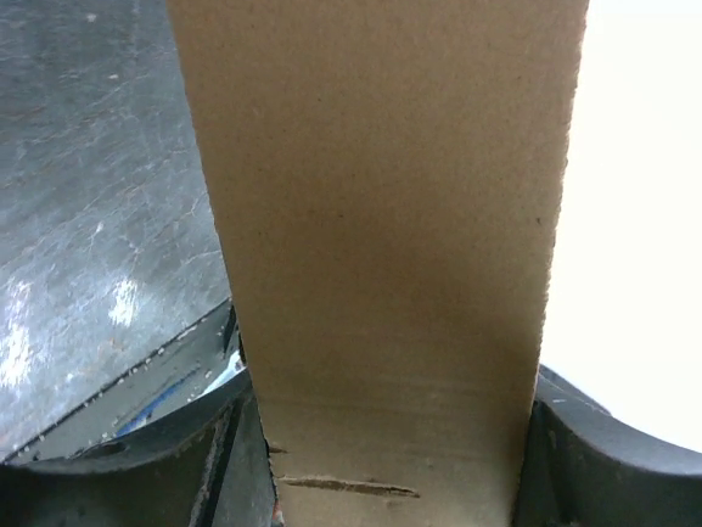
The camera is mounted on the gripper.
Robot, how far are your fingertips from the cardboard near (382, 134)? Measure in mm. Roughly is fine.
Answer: 78 mm
